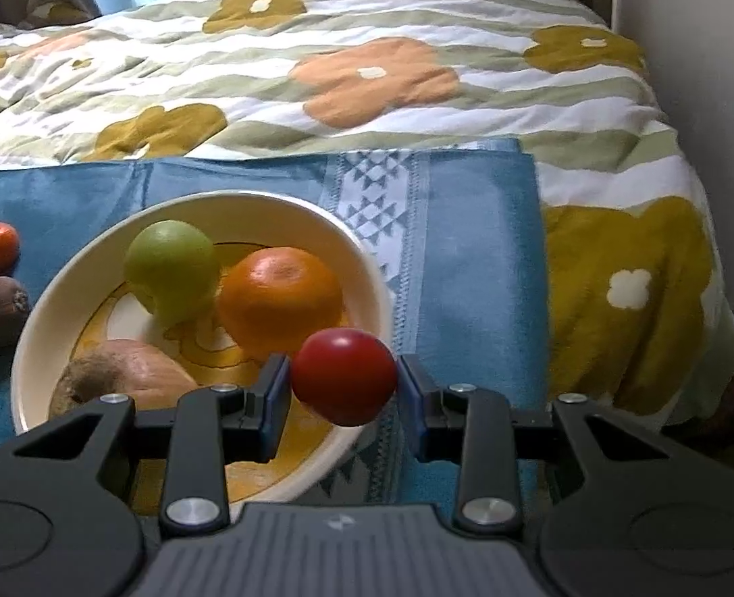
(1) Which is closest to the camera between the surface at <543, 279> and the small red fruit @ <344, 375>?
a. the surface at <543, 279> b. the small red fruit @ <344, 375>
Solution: b.
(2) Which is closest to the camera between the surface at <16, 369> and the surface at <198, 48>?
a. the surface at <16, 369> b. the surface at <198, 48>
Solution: a.
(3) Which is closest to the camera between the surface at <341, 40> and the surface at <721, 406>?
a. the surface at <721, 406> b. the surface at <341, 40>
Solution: a.
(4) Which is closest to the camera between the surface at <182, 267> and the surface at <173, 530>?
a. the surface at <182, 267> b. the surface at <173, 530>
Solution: b.
